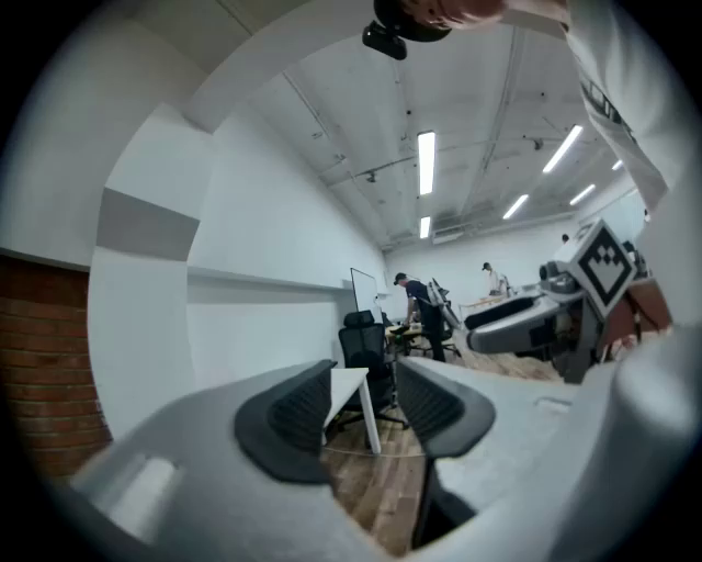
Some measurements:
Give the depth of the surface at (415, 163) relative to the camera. From where the picture was taken, the surface at (415, 163) is about 225.7 centimeters away.
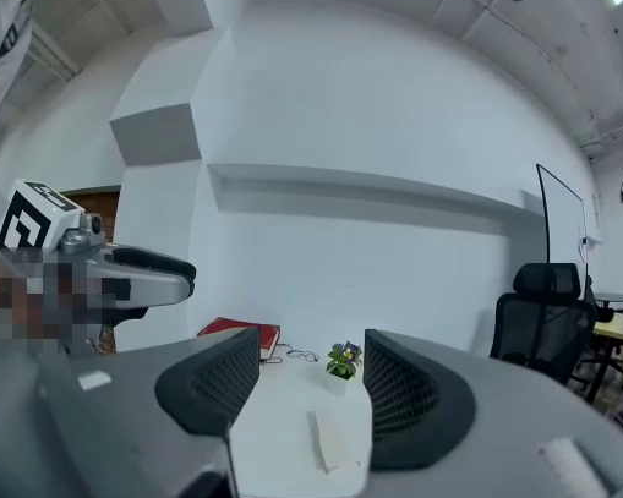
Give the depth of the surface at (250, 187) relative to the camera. From where the picture was taken, the surface at (250, 187) is about 78.4 centimeters away.
